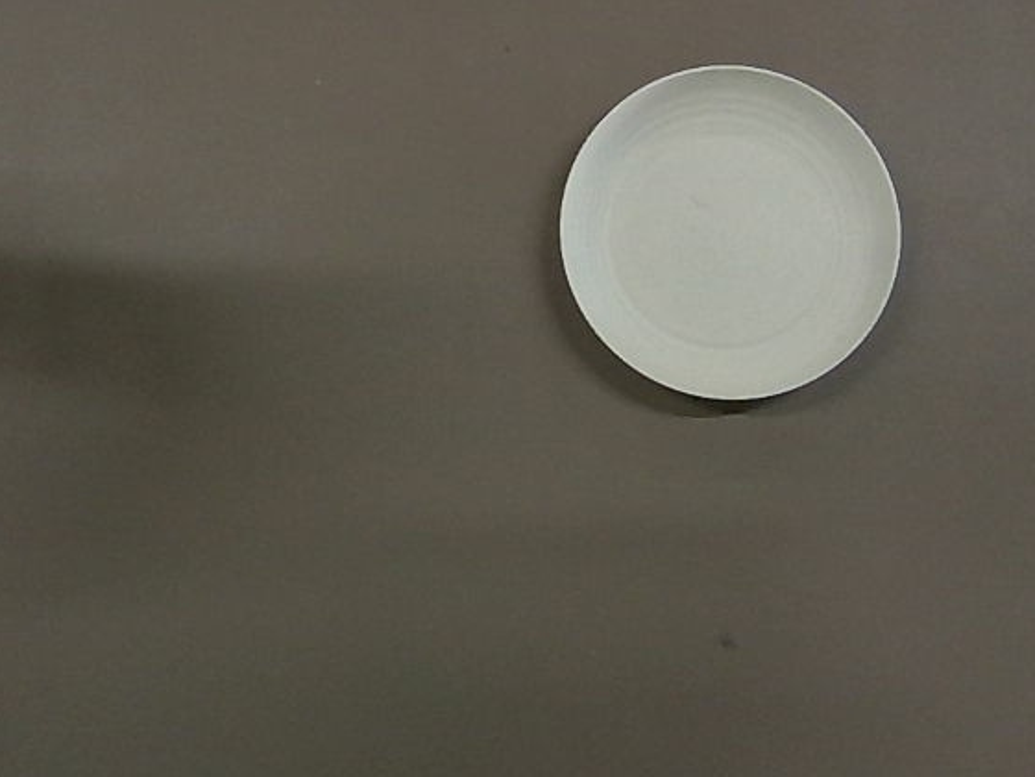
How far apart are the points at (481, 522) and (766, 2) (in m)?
0.410
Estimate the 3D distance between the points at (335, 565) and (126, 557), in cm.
13.9
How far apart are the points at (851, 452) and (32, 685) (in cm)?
56.3
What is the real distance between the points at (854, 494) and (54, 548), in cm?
53.4
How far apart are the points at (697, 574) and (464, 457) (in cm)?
17.3
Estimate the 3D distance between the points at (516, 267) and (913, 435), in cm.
28.9
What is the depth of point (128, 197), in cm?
87.3
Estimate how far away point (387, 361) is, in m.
0.853
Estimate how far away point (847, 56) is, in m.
0.880
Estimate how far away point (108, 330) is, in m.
0.857
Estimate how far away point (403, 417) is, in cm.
84.8
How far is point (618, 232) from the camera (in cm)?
85.8
